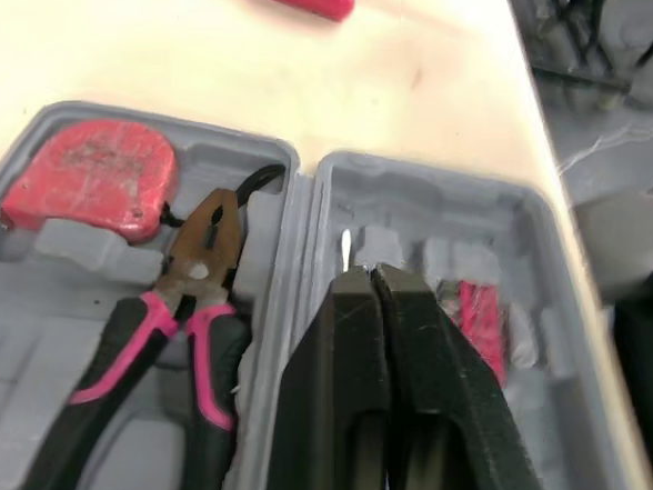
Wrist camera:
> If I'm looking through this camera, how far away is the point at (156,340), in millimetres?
Its depth is about 153 mm.
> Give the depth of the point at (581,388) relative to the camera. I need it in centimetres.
It's roughly 17 cm from the lens.
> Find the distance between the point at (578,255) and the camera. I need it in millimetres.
It's roughly 234 mm from the lens.
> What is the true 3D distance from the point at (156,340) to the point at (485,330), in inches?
roughly 5 in
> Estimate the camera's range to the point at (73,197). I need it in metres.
Depth: 0.18 m.
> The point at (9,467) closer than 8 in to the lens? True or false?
true
